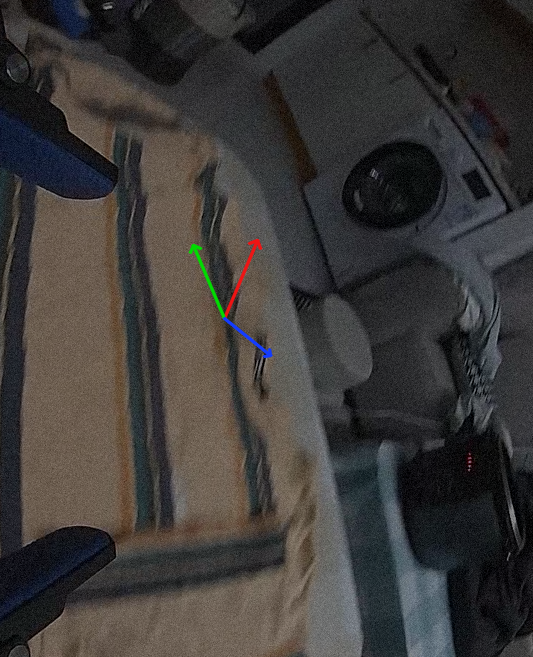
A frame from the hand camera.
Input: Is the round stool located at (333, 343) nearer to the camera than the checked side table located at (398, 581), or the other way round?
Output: The checked side table
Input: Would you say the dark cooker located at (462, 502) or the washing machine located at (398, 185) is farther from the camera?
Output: The washing machine
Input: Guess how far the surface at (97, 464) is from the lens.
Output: 252 millimetres
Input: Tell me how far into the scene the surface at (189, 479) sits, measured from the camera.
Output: 304 millimetres
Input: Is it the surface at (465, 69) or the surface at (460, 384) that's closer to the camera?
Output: The surface at (460, 384)
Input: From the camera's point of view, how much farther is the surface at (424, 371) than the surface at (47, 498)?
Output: 1221 millimetres
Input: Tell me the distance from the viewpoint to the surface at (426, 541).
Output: 759 millimetres
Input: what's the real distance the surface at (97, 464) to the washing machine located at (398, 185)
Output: 1922 millimetres
